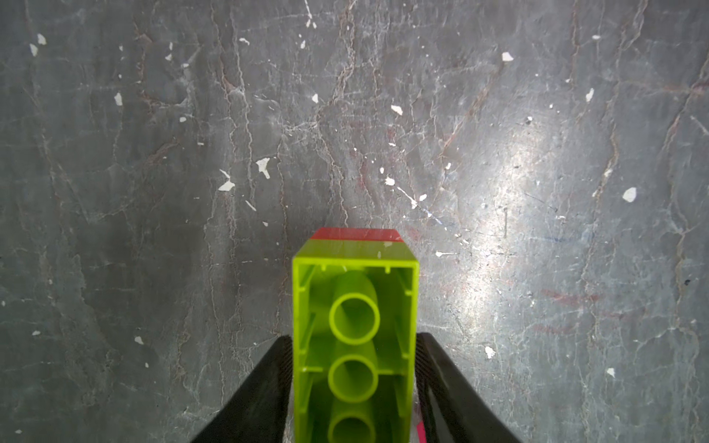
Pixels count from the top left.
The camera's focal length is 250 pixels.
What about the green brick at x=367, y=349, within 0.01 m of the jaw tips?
No.
